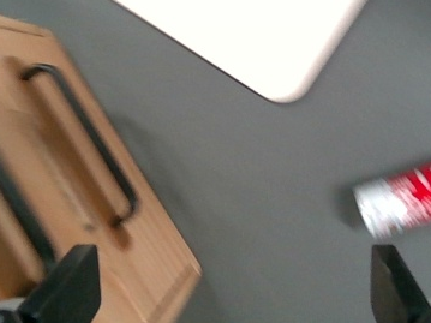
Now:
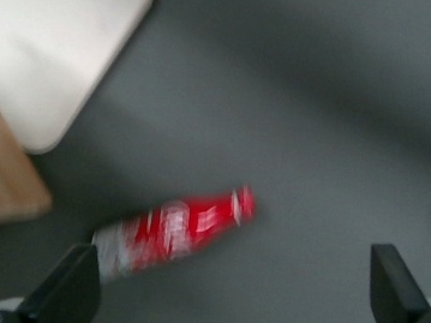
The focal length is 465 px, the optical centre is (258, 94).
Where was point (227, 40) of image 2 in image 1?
out of view
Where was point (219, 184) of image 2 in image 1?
out of view
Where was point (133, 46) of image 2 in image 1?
out of view
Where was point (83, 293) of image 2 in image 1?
on the gripper
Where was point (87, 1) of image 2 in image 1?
out of view
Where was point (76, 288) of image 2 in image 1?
on the gripper
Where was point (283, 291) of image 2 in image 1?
out of view
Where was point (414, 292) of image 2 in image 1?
on the gripper
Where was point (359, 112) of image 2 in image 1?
out of view
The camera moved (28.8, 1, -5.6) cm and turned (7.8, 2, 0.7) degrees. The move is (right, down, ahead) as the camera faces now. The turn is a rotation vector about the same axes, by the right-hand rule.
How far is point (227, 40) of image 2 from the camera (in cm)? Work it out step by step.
In image 1: out of view, so can't triangulate
Depth ~ 59.7 cm
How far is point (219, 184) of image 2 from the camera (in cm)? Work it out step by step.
In image 1: out of view, so can't triangulate
Depth ~ 57.3 cm
